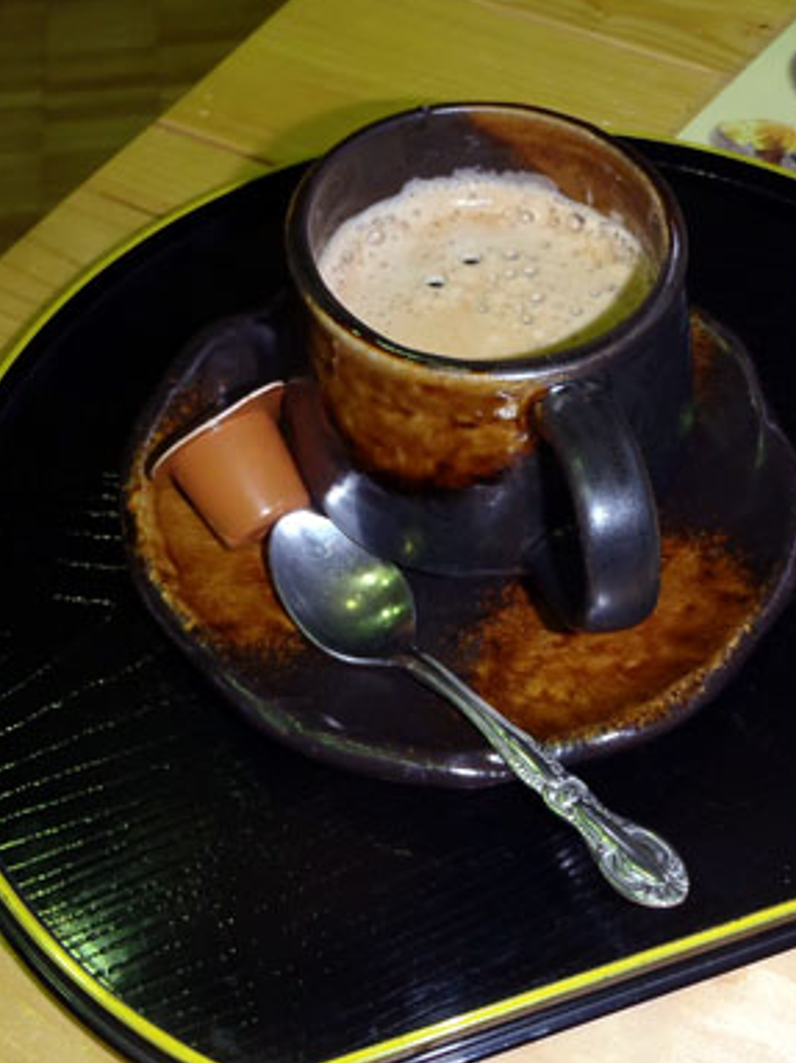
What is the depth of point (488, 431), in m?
0.26
